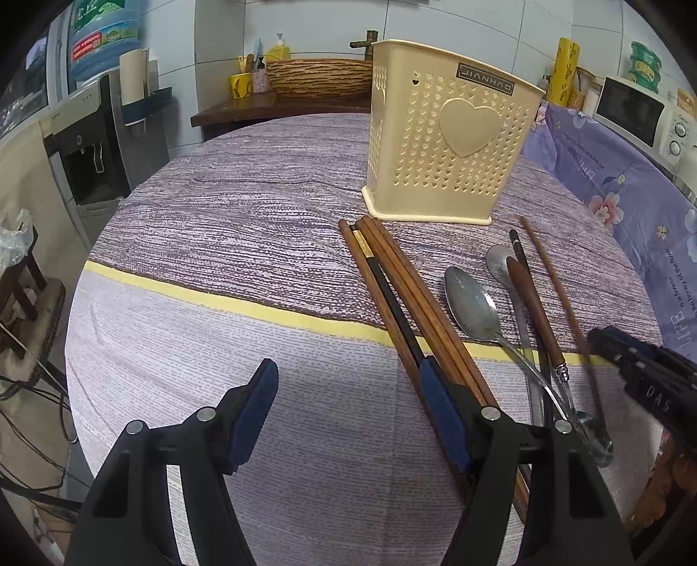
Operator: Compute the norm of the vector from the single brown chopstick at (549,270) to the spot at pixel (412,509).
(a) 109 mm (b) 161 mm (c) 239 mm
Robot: (c) 239 mm
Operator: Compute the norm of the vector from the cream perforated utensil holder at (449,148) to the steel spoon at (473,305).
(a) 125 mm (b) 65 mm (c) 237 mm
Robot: (a) 125 mm
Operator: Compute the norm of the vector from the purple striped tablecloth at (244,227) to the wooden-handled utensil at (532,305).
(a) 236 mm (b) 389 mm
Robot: (a) 236 mm
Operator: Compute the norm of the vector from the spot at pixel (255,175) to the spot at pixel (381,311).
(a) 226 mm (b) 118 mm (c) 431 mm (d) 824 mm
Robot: (a) 226 mm
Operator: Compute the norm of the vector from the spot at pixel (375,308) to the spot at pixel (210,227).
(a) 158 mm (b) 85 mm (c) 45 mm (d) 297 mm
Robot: (a) 158 mm
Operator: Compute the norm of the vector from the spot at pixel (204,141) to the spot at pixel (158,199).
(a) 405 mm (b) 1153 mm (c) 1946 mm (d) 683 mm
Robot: (d) 683 mm
